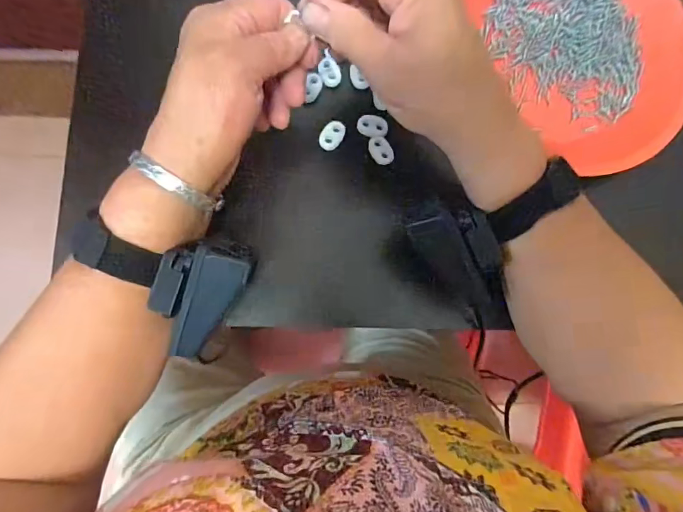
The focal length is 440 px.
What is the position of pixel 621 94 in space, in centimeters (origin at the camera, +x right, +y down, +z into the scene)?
(21.7, -12.5, 34.0)

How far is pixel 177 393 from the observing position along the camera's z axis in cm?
49.0

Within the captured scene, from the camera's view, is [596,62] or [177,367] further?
[177,367]

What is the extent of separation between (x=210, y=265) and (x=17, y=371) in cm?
12.3

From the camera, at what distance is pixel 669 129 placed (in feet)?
1.042

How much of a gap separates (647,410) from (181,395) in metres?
0.433

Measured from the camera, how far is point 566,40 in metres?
0.343

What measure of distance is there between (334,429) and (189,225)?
149 mm

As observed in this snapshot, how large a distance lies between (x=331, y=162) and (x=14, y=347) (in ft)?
0.762

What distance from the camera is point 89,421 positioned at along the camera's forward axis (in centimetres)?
24.8

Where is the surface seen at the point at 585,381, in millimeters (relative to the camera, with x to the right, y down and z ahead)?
(152, 78, 275)

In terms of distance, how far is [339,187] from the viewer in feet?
1.122

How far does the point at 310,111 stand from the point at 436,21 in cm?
13.3

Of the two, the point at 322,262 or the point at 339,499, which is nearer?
the point at 339,499

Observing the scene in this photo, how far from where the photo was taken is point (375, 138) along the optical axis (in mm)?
324

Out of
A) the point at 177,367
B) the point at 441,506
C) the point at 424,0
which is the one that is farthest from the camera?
the point at 177,367

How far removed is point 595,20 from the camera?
1.135ft

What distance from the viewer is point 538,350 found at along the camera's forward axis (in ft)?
0.959

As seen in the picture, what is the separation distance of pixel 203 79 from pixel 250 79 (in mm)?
23

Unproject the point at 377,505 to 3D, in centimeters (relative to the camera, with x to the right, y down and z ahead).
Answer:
(1.7, 11.6, 20.6)

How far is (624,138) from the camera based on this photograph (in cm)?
32.3

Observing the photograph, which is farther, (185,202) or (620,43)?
(620,43)

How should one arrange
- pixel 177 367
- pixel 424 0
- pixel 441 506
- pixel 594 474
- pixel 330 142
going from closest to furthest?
1. pixel 441 506
2. pixel 424 0
3. pixel 594 474
4. pixel 330 142
5. pixel 177 367
